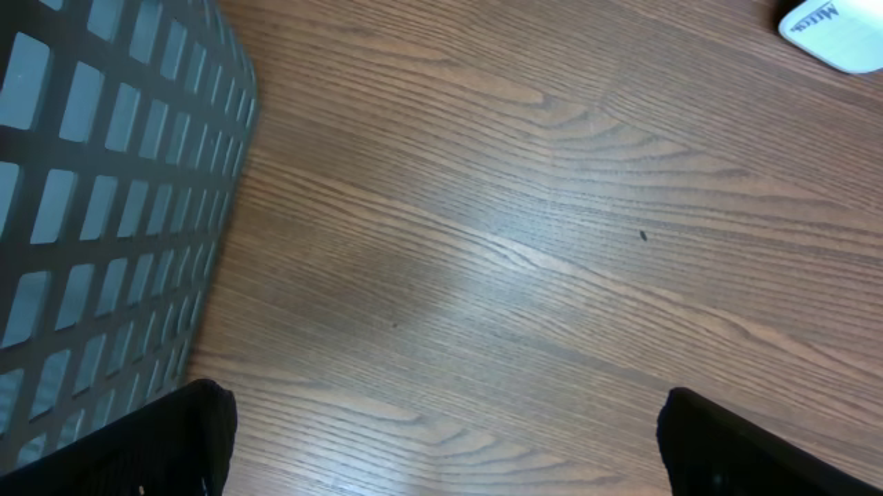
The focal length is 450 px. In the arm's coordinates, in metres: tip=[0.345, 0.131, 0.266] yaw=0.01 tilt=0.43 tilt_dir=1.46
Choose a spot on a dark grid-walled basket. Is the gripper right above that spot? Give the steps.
Dark grid-walled basket: pixel (130, 95)
Where the gripper would land: (422, 279)
Offset right in the picture ≈ -0.121 m
Offset up in the picture ≈ 0.092 m
Picture right, in the arm's axes = (cos(yaw), sin(yaw)) = (cos(0.01), sin(0.01)) = (1.000, 0.010)
Picture up, in the arm's axes = (-sin(yaw), cos(yaw)) = (-0.010, 1.000)
Move = offset right × picture right + offset up × picture up = -0.121 × (1.000, 0.010) + 0.092 × (-0.010, 1.000) = (-0.122, 0.091) m
New position = tip + move = (0.345, 0.131) + (-0.122, 0.091) = (0.223, 0.222) m
Distance to move = √((-0.122)² + 0.091²) = 0.152 m
Lined up (within 0.02 m)? 0.152 ≥ 0.02, so no
